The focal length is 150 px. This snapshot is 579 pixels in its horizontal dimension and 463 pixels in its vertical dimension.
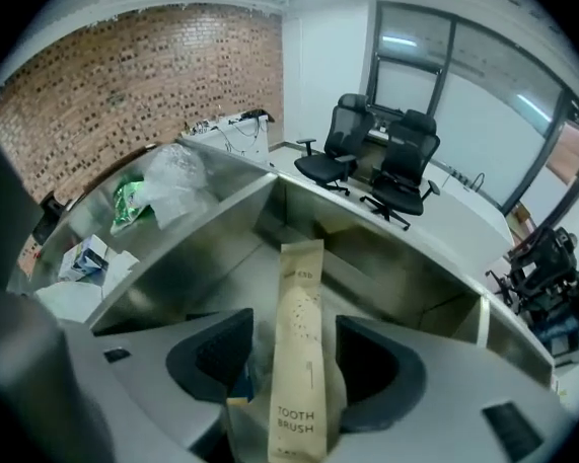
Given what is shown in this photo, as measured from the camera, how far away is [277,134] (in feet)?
9.118

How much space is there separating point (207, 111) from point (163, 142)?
0.703 meters

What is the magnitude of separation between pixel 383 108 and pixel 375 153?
0.997m

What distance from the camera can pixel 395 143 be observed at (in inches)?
47.23

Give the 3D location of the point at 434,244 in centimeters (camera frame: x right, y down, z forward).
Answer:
(162.1, 12.8, 131.3)

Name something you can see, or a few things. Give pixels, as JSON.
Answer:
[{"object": "tan paper toothbrush packet", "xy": [300, 286]}]

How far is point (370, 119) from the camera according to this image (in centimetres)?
111.7

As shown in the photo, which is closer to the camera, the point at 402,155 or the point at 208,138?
the point at 402,155

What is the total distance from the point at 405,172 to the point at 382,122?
100.7cm

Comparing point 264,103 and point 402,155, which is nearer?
point 402,155

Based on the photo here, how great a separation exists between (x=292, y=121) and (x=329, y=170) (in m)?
1.950

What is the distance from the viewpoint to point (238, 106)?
1.920m

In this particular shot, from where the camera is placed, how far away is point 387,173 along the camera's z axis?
125.7 centimetres

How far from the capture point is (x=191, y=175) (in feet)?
0.751

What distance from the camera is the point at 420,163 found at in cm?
116.1

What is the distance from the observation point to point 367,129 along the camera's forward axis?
1175 millimetres

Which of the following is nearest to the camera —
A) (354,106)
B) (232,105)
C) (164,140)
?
(354,106)

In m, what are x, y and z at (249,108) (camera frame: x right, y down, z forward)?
(-0.637, -1.974, 2.063)
